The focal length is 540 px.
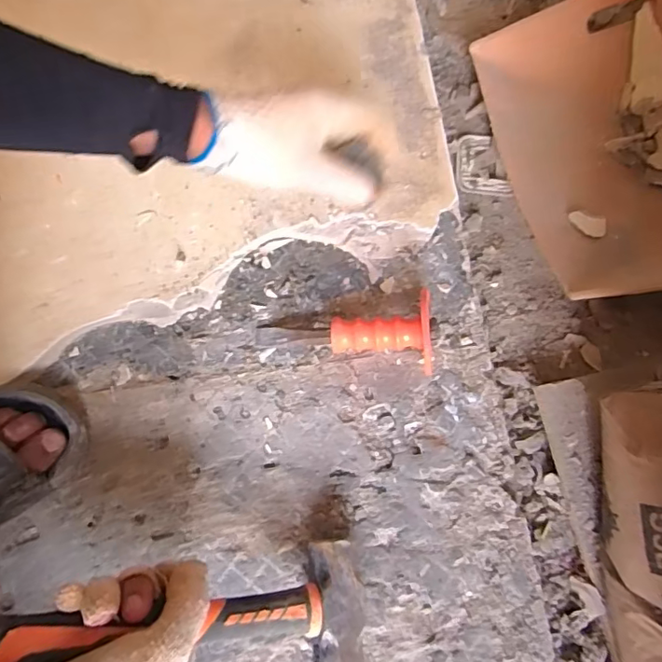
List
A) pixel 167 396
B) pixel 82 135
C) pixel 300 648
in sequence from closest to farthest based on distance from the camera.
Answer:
pixel 82 135 < pixel 300 648 < pixel 167 396

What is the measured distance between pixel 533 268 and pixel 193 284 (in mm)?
407

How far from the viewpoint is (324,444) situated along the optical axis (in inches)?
19.89

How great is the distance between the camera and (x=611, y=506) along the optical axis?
495mm

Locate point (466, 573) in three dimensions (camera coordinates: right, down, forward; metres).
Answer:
(0.120, 0.215, 0.474)

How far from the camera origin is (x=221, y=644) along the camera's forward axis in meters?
0.460

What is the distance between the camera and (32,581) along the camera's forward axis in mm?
475

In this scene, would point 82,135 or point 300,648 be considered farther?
point 300,648

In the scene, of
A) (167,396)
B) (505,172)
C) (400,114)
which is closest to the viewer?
(167,396)

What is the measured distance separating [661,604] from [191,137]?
540 millimetres

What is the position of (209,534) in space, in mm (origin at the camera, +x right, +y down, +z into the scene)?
(-110, 184, 485)

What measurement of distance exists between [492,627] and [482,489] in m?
0.113

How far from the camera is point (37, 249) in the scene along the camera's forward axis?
0.551 metres

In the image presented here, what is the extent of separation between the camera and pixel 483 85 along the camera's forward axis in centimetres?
69.5

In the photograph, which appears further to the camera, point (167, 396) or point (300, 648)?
point (167, 396)

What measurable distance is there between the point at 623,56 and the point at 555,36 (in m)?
0.106

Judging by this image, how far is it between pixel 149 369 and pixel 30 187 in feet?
0.794

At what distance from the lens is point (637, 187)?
2.275ft

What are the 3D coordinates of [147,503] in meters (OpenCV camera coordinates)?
(-0.168, 0.158, 0.491)

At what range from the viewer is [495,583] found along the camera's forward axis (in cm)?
47.3

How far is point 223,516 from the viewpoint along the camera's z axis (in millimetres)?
489

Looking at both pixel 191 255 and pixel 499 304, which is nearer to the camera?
pixel 191 255

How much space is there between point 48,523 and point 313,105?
16.98 inches
